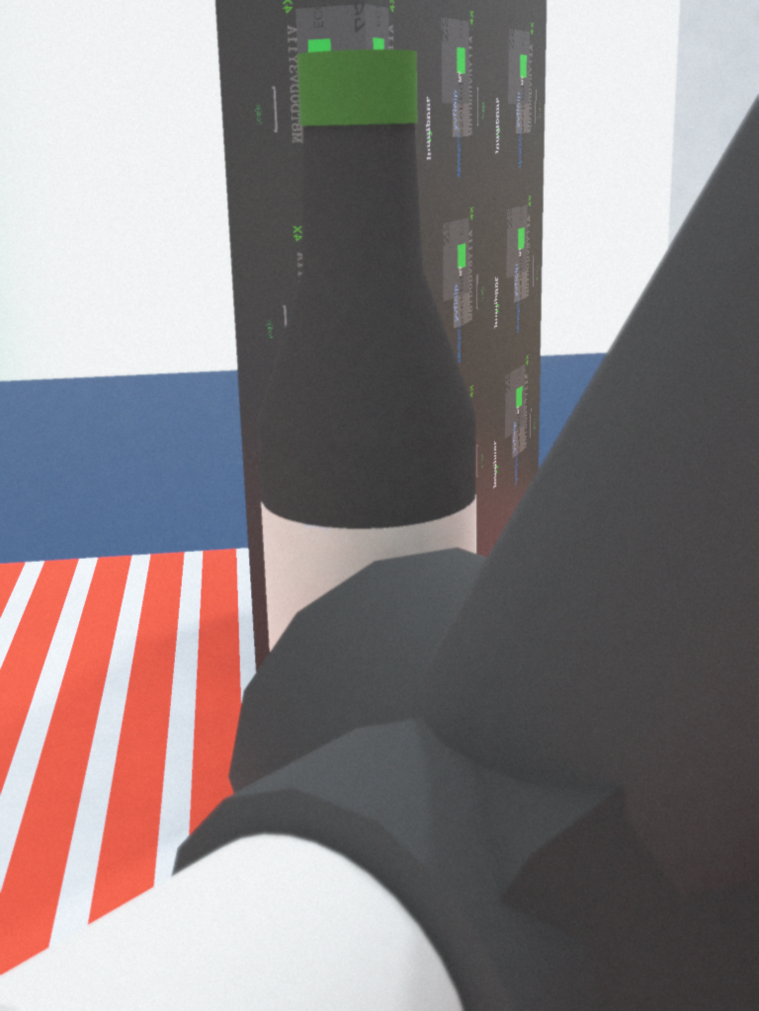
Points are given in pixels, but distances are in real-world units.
Determine the distance from the spot at pixel <108, 974> to the spot at pixel <211, 398>.
I'd say 4.321 metres.
Tell me if the spot at pixel <508, 972> is farther away than the spot at pixel <405, 375>.
No.
What is the depth value of the spot at pixel <245, 290>?
0.411 metres or so.
Is it the spot at pixel <211, 398> or the spot at pixel <744, 14> that's closer to the camera?
The spot at pixel <211, 398> is nearer.
Camera distance of the spot at pixel <108, 974>?
Maybe 0.156 metres.
Could you estimate how far the spot at pixel <41, 725> is from the camera?
0.451 metres.
